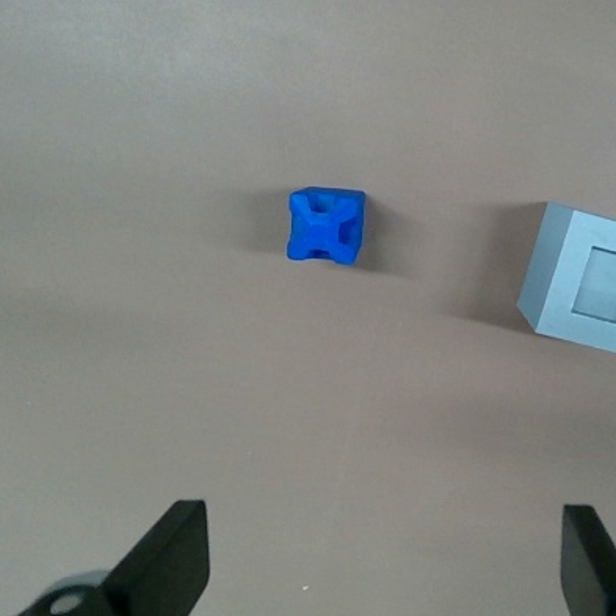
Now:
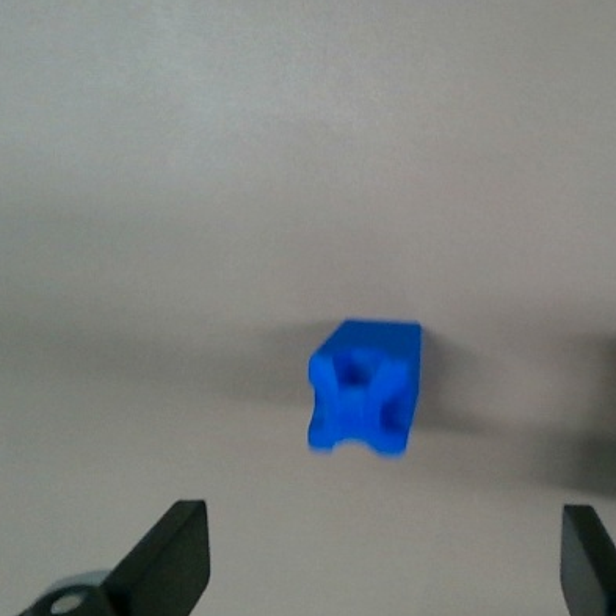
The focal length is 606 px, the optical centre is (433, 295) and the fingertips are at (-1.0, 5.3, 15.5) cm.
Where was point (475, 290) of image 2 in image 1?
[405, 169]
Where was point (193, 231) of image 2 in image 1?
[195, 114]
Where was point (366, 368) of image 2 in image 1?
[328, 204]
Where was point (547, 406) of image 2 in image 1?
[454, 256]
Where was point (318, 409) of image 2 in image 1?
[295, 228]
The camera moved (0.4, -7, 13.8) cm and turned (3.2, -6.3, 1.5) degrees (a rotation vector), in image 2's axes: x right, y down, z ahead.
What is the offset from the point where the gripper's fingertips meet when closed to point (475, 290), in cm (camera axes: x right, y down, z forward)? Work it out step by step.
Match in image 1: (405, 169)
Lens distortion: small
Corrected for the turn = (405, 169) rotated by (-3.2, 6.3, -1.5) degrees = (469, 204)
Disparity in y = 204 - 290 = -86 px
Pixels from centre = 204 - 295 = -91 px
Depth = (focal length * move down - pixels from centre * move ahead) / disparity = (606 * (-7) - (-91) * 13.8) / (-86) = (-4242 - (-1255.8)) / (-86) = -2986.2 / (-86) = 34.7 cm
Right of the camera = (x - centre x) * depth / focal length = (475 - 433) * 34.7 / 606 = 2.4 cm
Down from the camera = (y - centre y) * depth / focal length = (290 - 295) * 34.7 / 606 = -0.3 cm
From the fingertips = (right, down, depth) - fingertips = (2.4, -0.3, 34.7) - (-1.0, 5.3, 15.5) = (3.4, -5.6, 19.2) cm
Between the fingers? no
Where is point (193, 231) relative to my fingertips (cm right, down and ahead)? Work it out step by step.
Match in image 1: (195, 114)
Lens distortion: small
Corrected for the turn = (195, 114) rotated by (-3.2, 6.3, -1.5) degrees = (268, 161)
Disparity in x = 268 - 193 = 75 px
Pixels from centre = 268 - 433 = -165 px
Depth = (focal length * move right - pixels from centre * move ahead) / disparity = (606 * 0.4 - (-165) * 13.8) / 75 = (242.4 - (-2277)) / 75 = 2519.4 / 75 = 33.6 cm
Right of the camera = (x - centre x) * depth / focal length = (193 - 433) * 33.6 / 606 = -13.3 cm
Down from the camera = (y - centre y) * depth / focal length = (231 - 295) * 33.6 / 606 = -3.5 cm
From the fingertips = (right, down, depth) - fingertips = (-13.3, -3.5, 33.6) - (-1.0, 5.3, 15.5) = (-12.3, -8.8, 18.1) cm
Between the fingers? no
